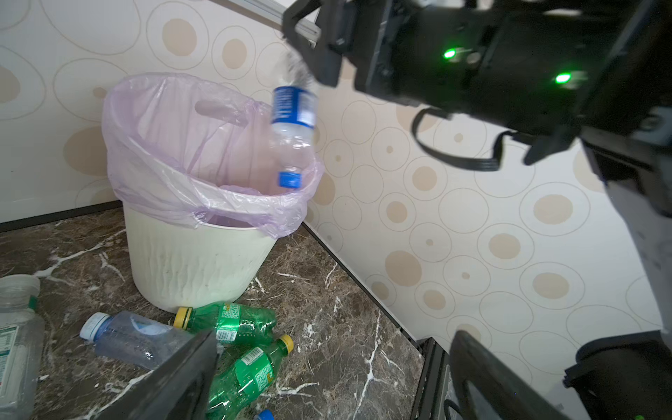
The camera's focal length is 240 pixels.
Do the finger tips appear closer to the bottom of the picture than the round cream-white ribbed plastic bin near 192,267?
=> Yes.
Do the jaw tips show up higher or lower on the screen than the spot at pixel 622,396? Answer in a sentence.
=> The jaw tips are higher in the camera image.
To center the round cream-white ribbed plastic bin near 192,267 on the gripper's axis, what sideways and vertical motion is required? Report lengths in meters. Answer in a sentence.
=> Shift 0.193 m left and 0.127 m down.
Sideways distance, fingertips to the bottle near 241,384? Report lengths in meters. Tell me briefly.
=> Should be 0.132 m left.
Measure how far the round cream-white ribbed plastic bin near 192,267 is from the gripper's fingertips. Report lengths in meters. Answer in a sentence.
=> Distance is 0.306 m.
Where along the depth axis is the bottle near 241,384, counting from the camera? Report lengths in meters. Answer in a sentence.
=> It's roughly 0.346 m from the lens.
